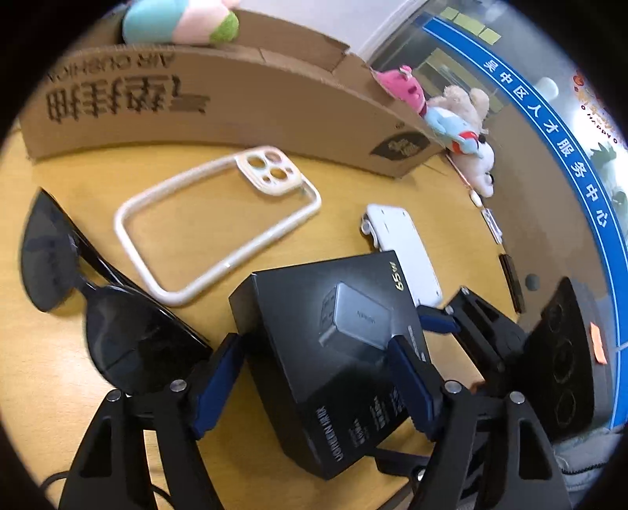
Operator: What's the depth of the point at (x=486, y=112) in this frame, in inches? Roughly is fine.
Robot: around 19 inches
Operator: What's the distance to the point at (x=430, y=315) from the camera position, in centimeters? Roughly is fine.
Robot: around 15 centimeters
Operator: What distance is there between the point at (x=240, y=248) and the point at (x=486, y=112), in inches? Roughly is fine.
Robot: around 32 inches
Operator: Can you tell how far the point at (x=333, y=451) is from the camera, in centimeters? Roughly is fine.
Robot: around 8 centimeters
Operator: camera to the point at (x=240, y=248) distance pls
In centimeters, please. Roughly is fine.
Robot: around 14 centimeters
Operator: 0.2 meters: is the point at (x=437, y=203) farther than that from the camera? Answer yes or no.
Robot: yes
